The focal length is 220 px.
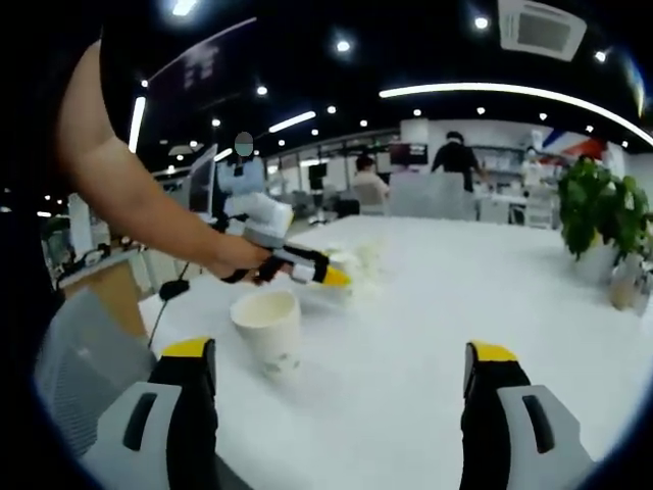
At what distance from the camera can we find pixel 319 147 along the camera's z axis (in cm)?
527.0

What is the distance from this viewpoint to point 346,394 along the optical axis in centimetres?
19.5

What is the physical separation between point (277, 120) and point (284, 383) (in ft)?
17.664

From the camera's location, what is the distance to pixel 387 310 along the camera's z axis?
345 millimetres

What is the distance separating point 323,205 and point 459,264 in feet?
16.897

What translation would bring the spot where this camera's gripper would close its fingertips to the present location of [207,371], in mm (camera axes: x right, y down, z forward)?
(-66, -3, -59)

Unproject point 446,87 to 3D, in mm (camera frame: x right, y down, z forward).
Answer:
(1686, -2478, 2327)

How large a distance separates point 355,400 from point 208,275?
0.563 meters

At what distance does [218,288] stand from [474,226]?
3.370ft

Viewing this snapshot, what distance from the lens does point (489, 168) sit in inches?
144.11

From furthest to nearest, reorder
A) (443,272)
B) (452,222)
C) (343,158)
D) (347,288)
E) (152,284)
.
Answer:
(343,158) > (152,284) > (452,222) > (443,272) > (347,288)

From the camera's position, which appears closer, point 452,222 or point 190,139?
point 452,222

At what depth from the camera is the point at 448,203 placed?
3.367 ft

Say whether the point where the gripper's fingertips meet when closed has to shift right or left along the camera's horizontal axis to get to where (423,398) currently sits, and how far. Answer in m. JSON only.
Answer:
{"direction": "right", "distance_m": 0.079}

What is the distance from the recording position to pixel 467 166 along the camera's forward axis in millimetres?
1942

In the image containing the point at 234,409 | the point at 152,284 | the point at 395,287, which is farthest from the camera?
the point at 152,284

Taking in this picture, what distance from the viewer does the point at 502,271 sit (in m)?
0.415

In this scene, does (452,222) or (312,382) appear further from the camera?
(452,222)

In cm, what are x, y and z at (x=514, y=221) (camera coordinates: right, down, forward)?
(220.3, -33.5, 200.1)

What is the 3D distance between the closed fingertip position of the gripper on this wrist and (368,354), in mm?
153

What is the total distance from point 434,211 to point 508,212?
1.900 m

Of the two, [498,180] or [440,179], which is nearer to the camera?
[440,179]

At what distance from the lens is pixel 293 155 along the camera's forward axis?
5288 millimetres

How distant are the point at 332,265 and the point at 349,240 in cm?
43.6

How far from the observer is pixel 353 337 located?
0.950 feet

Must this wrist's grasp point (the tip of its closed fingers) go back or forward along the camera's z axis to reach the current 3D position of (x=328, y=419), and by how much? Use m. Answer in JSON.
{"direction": "forward", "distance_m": 0.037}

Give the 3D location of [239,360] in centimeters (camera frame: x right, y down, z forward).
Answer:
(-13.4, 15.5, 24.7)
